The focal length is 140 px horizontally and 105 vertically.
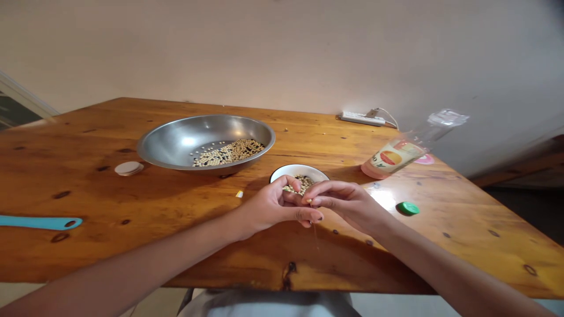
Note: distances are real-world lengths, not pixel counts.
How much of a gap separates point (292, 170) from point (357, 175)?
0.173m

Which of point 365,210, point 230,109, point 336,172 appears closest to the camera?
point 365,210

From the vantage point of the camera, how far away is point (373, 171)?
0.320 meters

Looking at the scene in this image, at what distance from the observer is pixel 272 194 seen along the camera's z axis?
0.561ft

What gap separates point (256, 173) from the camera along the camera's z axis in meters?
0.308

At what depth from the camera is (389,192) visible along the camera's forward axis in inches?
11.73

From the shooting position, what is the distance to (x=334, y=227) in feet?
0.749

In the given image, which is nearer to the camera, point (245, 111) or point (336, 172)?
point (336, 172)

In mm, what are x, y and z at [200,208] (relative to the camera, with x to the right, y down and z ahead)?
(-128, 112, 233)

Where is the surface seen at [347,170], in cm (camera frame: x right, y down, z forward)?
(17.6, 4.0, 34.1)

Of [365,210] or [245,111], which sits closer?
[365,210]

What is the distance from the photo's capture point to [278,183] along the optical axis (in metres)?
0.186

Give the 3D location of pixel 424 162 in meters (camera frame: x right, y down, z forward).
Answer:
(0.430, 0.013, 0.400)

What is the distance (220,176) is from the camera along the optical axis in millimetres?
291

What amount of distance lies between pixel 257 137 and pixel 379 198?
0.324 metres

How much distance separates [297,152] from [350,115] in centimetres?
39.5

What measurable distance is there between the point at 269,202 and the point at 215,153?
246mm

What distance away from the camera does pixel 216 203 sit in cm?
24.2

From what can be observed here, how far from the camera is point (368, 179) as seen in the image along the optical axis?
0.328 metres

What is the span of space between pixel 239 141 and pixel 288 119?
0.861 ft

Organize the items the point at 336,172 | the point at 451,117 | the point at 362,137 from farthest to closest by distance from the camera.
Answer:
the point at 362,137 > the point at 336,172 > the point at 451,117

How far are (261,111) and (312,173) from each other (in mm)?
473

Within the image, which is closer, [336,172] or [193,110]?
[336,172]
